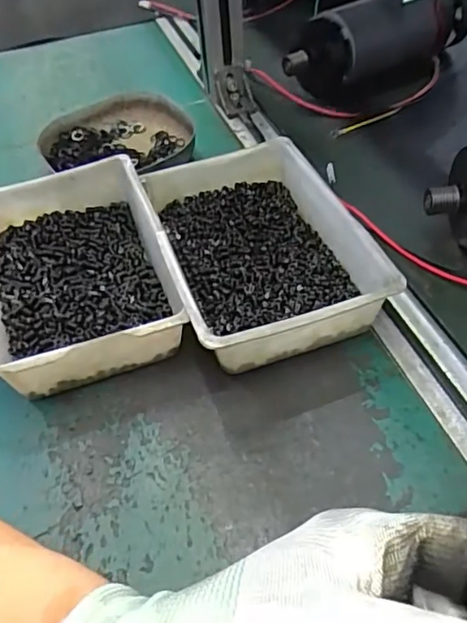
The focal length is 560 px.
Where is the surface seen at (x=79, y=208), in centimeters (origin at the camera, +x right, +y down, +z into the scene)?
(-13.5, -9.0, 49.1)

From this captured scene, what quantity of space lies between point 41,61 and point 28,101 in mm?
95

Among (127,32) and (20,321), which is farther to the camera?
(127,32)

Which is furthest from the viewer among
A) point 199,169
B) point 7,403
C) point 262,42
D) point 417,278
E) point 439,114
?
point 262,42

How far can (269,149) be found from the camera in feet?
1.55

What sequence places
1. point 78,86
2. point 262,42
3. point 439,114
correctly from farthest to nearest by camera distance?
point 262,42, point 78,86, point 439,114

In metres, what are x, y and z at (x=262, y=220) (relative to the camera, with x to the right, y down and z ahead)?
(0.024, -0.076, 0.468)

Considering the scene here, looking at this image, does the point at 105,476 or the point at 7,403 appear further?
the point at 7,403

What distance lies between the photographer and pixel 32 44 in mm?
782

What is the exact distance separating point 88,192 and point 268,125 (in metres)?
0.21

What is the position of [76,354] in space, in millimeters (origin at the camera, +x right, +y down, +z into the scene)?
(-99, 27, 355)

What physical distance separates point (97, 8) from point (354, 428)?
73.0cm

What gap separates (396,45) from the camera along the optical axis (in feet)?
2.01

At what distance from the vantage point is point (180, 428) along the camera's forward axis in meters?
0.36

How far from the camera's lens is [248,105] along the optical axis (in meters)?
0.62

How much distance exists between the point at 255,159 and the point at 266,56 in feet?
1.05

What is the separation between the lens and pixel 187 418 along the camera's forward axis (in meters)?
0.37

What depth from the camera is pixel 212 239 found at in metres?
0.44

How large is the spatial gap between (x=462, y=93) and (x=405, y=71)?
67 millimetres

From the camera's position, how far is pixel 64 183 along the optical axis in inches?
18.84

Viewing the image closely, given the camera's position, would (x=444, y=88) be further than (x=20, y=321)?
Yes

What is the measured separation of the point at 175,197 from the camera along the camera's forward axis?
18.95 inches

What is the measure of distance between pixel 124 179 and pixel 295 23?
0.39m
